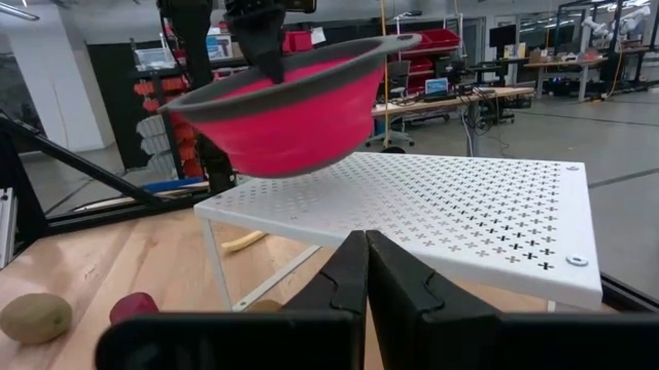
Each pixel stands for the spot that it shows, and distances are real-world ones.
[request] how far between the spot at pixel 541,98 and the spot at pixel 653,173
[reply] roughly 3.49 m
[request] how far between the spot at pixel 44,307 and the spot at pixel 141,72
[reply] roughly 2.49 m
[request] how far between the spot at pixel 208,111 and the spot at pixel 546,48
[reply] roughly 6.19 m
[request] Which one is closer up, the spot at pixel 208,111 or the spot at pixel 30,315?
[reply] Should be the spot at pixel 208,111.
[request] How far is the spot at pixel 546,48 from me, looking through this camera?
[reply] Depth: 5.01 m.
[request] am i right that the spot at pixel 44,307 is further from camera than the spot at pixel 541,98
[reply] No.
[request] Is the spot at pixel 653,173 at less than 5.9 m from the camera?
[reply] Yes.
